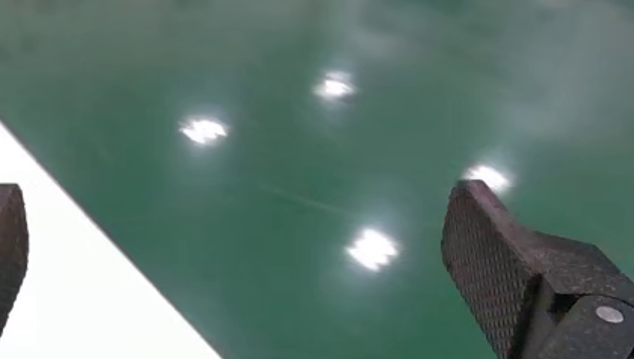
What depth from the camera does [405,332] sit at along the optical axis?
68.9 cm

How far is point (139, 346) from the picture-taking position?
57.5cm

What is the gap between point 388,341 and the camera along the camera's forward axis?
0.675 meters

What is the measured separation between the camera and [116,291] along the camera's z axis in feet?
2.035

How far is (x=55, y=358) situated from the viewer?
551 mm

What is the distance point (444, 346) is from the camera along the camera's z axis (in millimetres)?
682

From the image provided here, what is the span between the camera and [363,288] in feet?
2.420

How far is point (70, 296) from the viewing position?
60.6 centimetres
